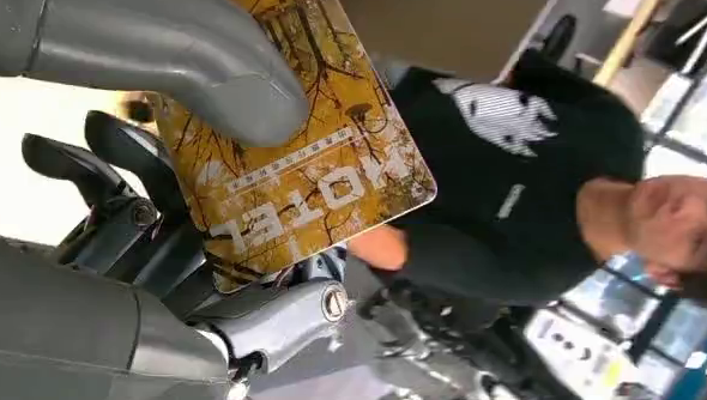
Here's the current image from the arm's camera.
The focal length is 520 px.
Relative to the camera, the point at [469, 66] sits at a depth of 38.1 cm.
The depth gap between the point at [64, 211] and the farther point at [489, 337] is 174.7 cm.
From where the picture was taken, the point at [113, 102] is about 38.8 cm away.
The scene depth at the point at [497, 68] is 36.4 cm.
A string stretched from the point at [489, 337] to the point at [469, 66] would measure 193.9 cm.
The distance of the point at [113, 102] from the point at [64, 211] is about 10.2 cm.
